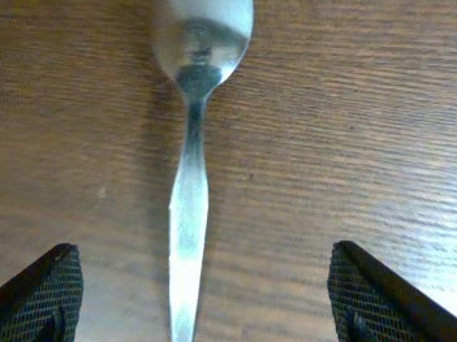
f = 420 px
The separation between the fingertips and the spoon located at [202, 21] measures 6.4 cm.
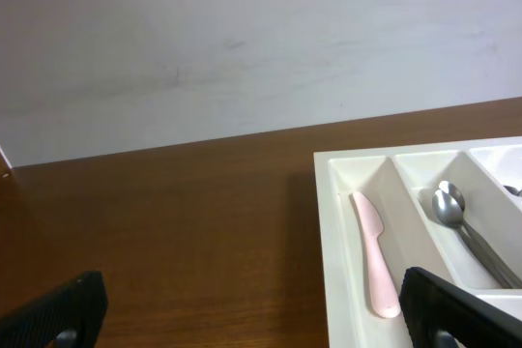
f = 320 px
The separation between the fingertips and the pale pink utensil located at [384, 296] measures 22.3 cm.
